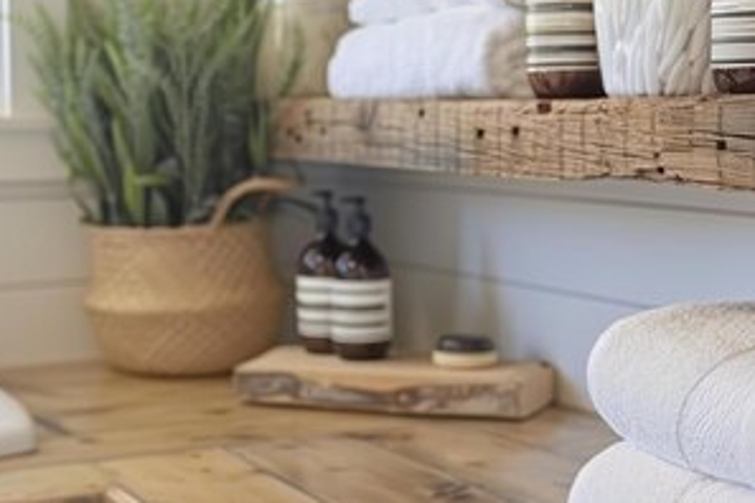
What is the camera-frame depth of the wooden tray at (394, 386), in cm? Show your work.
Opposite edges: (233, 373), (555, 394)
Real span parallel to the image plane ≈ 38.0 cm
Span in the image = √((555 − 233)² + (394 − 373)²) = 323 px
Focal length ≈ 1470 px
Distance from the camera = focal length × real span / span in the image = 1470 × 38.0 / 323 = 172.9 cm
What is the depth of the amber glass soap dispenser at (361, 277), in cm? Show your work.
Opposite edges: (360, 195), (359, 360)
Real span parallel to the image plane ≈ 20.3 cm
Span in the image = √((360 − 359)² + (360 − 195)²) = 165 px
Distance from the camera = focal length × real span / span in the image = 1470 × 20.3 / 165 = 180.9 cm
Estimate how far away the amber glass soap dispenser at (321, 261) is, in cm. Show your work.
Opposite edges: (325, 188), (309, 352)
Real span parallel to the image plane ≈ 20.8 cm
Span in the image = √((325 − 309)² + (352 − 188)²) = 165 px
Distance from the camera = focal length × real span / span in the image = 1470 × 20.8 / 165 = 185.3 cm
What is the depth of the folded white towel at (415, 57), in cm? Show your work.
Opposite edges: (332, 53), (525, 53)
Real span parallel to the image plane ≈ 20.4 cm
Span in the image = 525 − 332 = 193 px
Distance from the camera = focal length × real span / span in the image = 1470 × 20.4 / 193 = 155.4 cm
